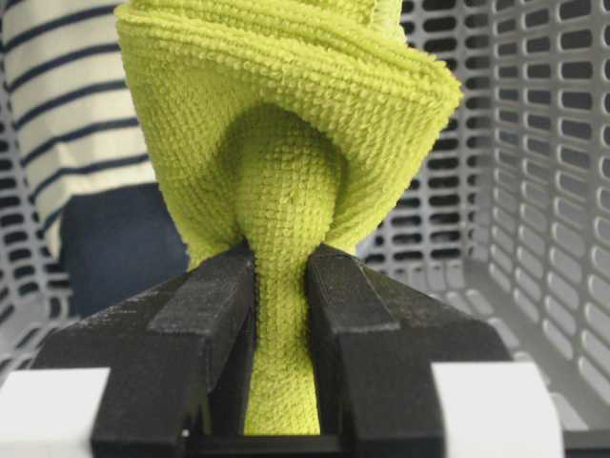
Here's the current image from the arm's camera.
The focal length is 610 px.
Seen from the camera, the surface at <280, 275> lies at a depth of 14.0 cm.
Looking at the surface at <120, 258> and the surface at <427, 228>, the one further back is the surface at <427, 228>.
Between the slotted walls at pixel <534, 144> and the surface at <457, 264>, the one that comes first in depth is the slotted walls at pixel <534, 144>.
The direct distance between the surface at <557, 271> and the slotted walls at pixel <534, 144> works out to 8.7 cm.
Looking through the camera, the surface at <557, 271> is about 34.8 cm away.
